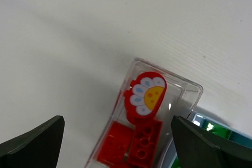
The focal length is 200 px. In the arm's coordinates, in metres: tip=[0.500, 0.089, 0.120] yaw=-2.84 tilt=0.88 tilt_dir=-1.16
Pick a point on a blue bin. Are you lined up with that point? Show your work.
Blue bin: pixel (242, 138)
Spot straight below the gripper: (127, 110)
Offset right in the image ≈ 0.127 m
Offset up in the image ≈ -0.030 m
Image right, in the arm's axes = (cos(yaw), sin(yaw)) = (cos(-2.84), sin(-2.84)) = (-0.955, -0.297)
Image up, in the arm's axes = (-sin(yaw), cos(yaw)) = (0.297, -0.955)
Move = offset right × image right + offset up × image up = 0.127 × (-0.955, -0.297) + (-0.030) × (0.297, -0.955) = (-0.130, -0.009) m
Target = tip + move = (0.500, 0.089) + (-0.130, -0.009) = (0.370, 0.080) m
Distance to move = √((-0.130)² + (-0.009)²) = 0.130 m
Lined up (within 0.02 m)? 0.130 ≥ 0.02, so no
